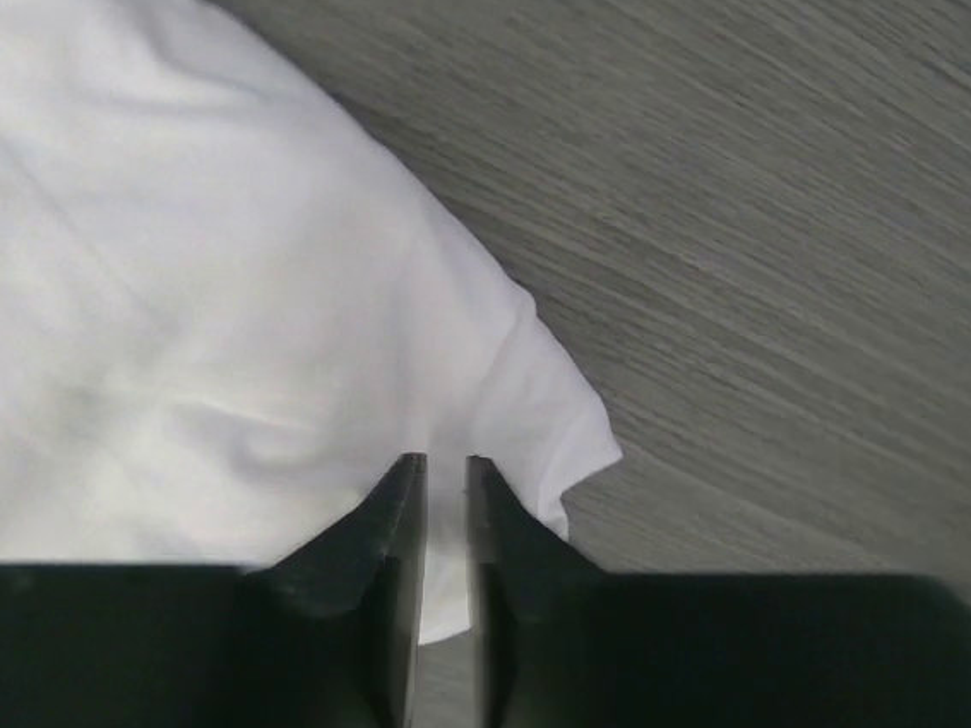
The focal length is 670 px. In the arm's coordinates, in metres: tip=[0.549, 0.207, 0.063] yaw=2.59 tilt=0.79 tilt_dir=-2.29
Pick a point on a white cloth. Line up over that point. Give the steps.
White cloth: at (190, 309)
Spot straight below the gripper: (421, 440)
Gap right in the picture ≈ -0.053 m
Gap up in the picture ≈ 0.035 m
Picture right, in the arm's axes = (cos(yaw), sin(yaw)) = (cos(2.59), sin(2.59)) = (-0.852, 0.524)
Picture up, in the arm's axes = (-sin(yaw), cos(yaw)) = (-0.524, -0.852)
Move = gap right · picture right + gap up · picture up = -0.053 · (-0.852, 0.524) + 0.035 · (-0.524, -0.852) = (0.027, -0.058) m
Target = tip + move = (0.549, 0.207) + (0.027, -0.058) = (0.576, 0.149) m
Length of the move = √(0.027² + (-0.058)²) = 0.064 m
Lined up already (within 0.02 m)? 0.064 ≥ 0.02, so no
